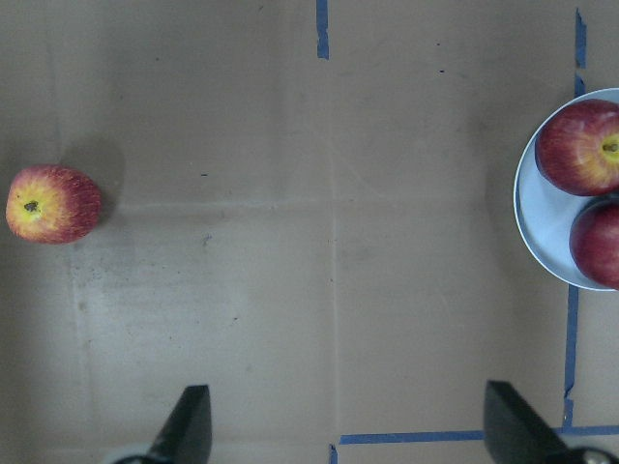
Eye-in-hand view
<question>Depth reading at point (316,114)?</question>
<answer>0.415 m.</answer>
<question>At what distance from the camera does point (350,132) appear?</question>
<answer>0.417 m.</answer>
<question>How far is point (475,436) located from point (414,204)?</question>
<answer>0.244 m.</answer>
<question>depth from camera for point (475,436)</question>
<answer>0.450 m.</answer>
